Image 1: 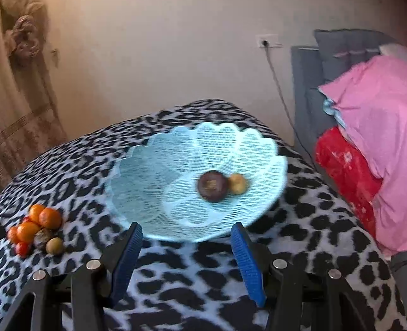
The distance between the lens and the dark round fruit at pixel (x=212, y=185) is 23.6 centimeters.
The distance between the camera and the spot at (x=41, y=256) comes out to 19.3 centimeters.
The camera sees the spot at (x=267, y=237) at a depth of 19.4 centimeters.
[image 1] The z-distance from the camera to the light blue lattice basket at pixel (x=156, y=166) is 29.7 centimeters.
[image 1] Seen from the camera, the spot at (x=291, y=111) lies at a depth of 131.9 centimeters.
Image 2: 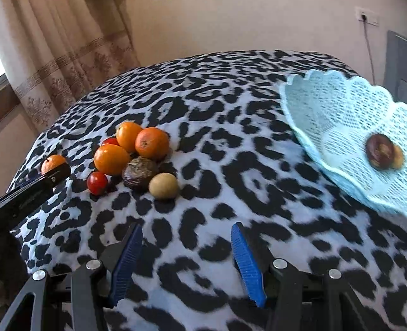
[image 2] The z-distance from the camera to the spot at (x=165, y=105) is 30.2 centimeters.
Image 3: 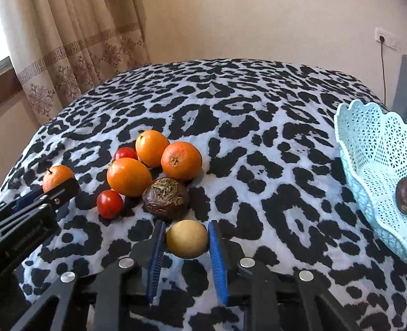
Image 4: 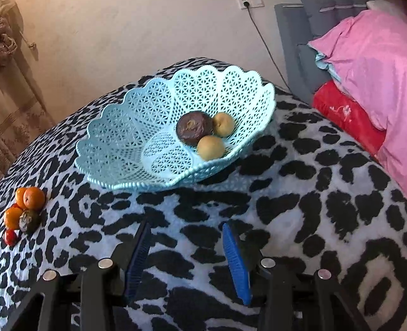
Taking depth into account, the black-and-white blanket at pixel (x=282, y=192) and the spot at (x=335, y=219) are 5.0 centimeters apart.
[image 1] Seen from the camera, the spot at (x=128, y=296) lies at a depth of 15.4 centimeters.
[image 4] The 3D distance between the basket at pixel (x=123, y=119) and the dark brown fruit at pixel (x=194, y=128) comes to 11.8 centimeters.
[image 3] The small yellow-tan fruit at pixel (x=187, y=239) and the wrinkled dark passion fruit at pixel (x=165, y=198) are 5.6 centimeters apart.
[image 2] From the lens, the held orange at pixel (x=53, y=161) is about 18.3 centimeters away.
